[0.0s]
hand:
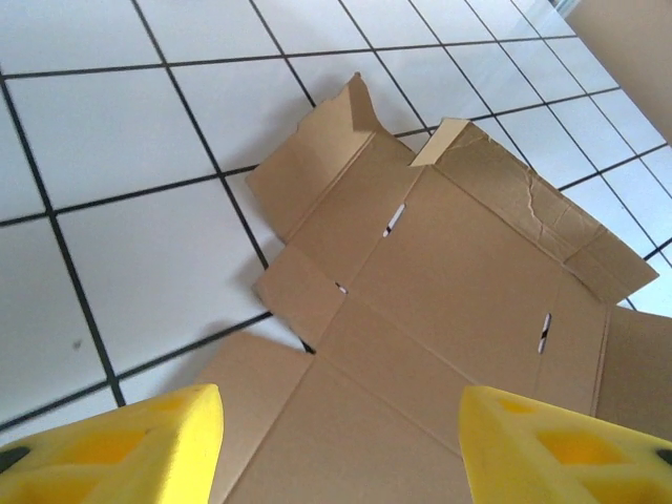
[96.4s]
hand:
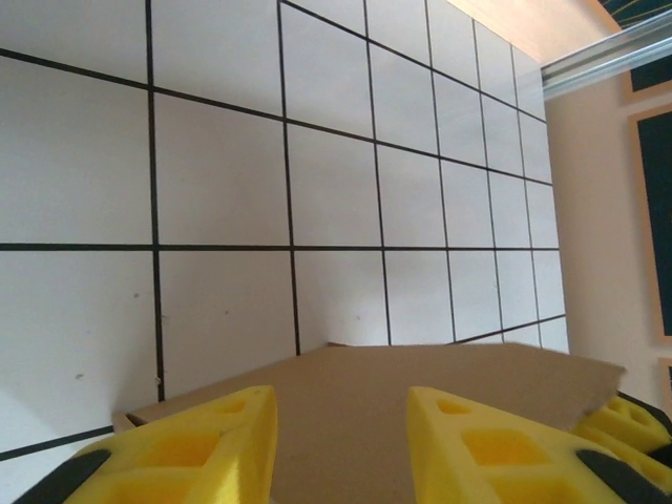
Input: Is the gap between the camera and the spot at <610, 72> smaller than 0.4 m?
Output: nope
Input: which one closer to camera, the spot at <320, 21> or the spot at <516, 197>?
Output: the spot at <320, 21>
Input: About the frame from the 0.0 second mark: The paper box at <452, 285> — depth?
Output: about 0.308 m
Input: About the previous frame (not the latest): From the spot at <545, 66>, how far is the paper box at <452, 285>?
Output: about 0.382 m
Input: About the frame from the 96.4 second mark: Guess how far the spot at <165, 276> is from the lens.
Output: about 0.253 m
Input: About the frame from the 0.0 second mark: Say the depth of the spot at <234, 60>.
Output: about 0.328 m
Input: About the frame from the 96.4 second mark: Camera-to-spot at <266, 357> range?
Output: about 0.292 m
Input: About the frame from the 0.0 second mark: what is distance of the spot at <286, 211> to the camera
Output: about 0.283 m
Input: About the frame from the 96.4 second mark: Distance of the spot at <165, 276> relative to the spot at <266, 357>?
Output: about 0.090 m
